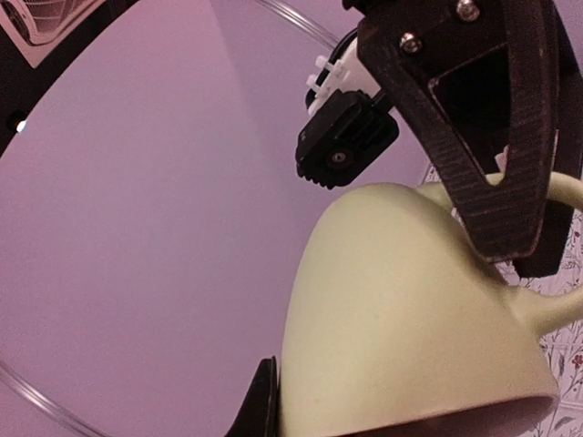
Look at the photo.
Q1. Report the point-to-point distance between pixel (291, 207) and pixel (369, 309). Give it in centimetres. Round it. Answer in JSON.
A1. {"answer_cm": 65}

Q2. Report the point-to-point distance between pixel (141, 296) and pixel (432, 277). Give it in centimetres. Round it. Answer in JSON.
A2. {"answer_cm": 66}

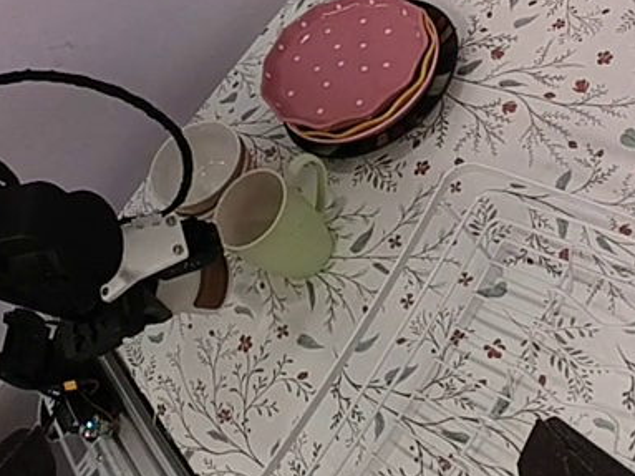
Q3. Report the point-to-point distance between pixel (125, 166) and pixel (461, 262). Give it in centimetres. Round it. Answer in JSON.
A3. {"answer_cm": 55}

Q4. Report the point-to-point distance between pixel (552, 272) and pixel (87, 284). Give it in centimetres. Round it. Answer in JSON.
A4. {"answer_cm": 34}

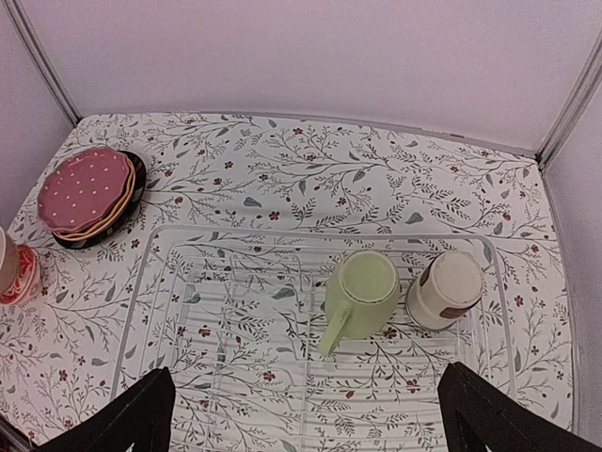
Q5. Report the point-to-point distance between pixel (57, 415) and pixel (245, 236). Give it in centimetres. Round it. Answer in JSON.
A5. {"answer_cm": 42}

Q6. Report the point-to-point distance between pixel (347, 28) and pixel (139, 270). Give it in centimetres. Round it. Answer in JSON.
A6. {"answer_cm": 51}

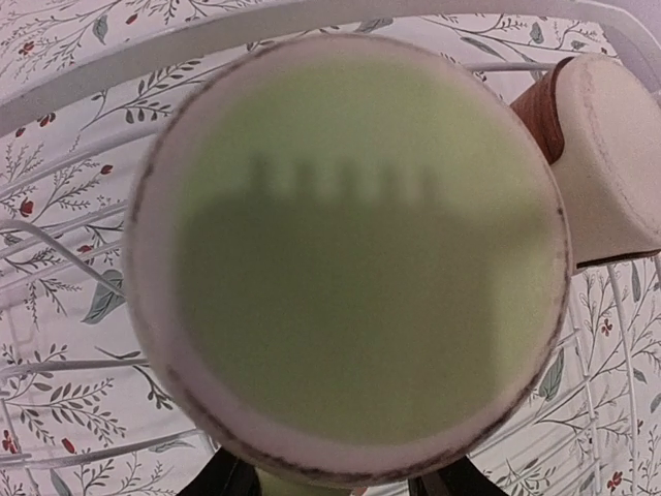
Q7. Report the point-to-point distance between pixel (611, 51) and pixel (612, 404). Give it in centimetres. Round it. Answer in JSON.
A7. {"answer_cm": 33}

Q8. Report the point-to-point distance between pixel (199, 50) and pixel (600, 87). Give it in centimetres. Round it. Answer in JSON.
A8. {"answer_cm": 20}

